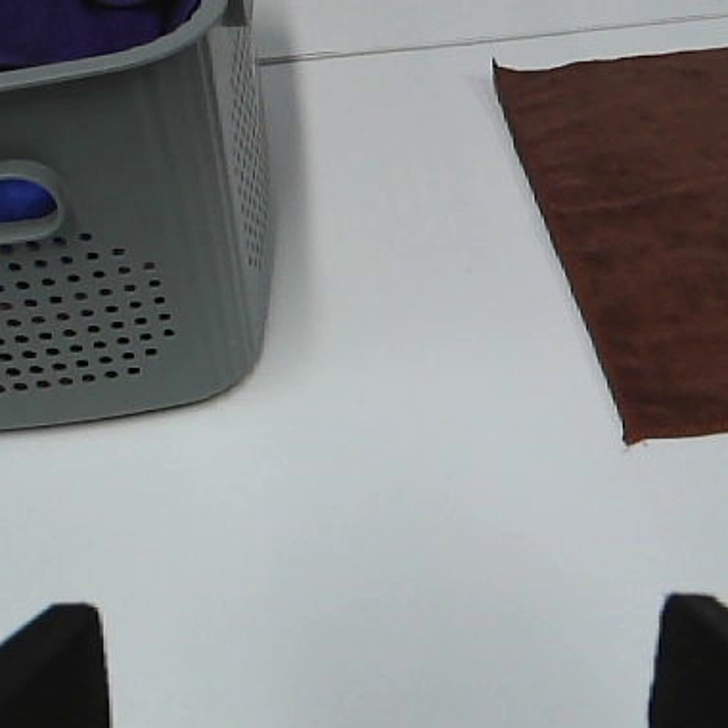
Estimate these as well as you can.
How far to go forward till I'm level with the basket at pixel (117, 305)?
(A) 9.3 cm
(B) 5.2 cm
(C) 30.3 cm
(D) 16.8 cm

C

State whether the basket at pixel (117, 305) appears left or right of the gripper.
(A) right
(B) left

B

